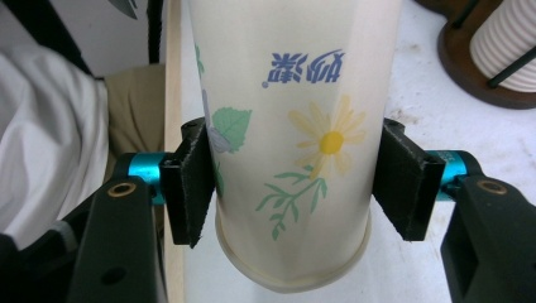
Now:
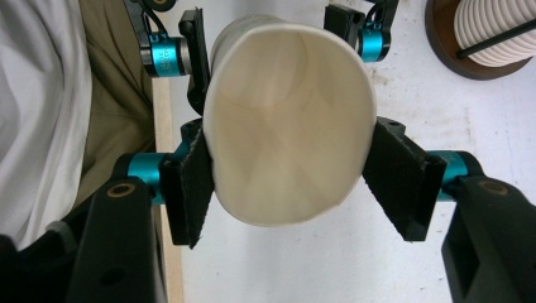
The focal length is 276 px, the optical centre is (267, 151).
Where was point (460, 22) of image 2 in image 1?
[479, 52]
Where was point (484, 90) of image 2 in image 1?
[534, 119]
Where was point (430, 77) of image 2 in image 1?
[464, 112]
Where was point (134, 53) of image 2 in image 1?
[153, 132]
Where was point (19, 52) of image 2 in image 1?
[41, 127]
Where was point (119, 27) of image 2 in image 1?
[141, 109]
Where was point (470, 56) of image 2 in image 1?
[502, 83]
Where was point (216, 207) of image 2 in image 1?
[233, 281]
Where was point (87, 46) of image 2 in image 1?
[109, 126]
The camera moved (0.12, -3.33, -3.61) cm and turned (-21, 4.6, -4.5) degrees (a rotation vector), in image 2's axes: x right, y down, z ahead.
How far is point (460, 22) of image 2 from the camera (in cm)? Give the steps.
Same point in image 1: (479, 52)
Lens distortion: small
Corrected for the turn = (479, 52) rotated by (21, -4.6, 4.5) degrees = (498, -53)
Disparity in y = -53 − 22 = -75 px
Pixels from centre = -53 − 151 = -204 px
Depth = (focal length × move down − pixels from centre × move ahead) ÷ disparity = (276 × (-3.33) − (-204) × (-3.61)) ÷ (-75) = (-919.08 − 736.44) ÷ (-75) = -1655.52 ÷ (-75) = 22.1 cm
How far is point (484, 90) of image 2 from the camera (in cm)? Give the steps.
Same point in image 1: (534, 119)
Lens distortion: small
Corrected for the turn = (534, 119) rotated by (21, -4.6, 4.5) degrees = (523, 36)
Disparity in y = 36 − 90 = -54 px
Pixels from centre = 36 − 151 = -115 px
Depth = (focal length × move down − pixels from centre × move ahead) ÷ disparity = (276 × (-3.33) − (-115) × (-3.61)) ÷ (-54) = (-919.08 − 415.15) ÷ (-54) = -1334.23 ÷ (-54) = 24.7 cm
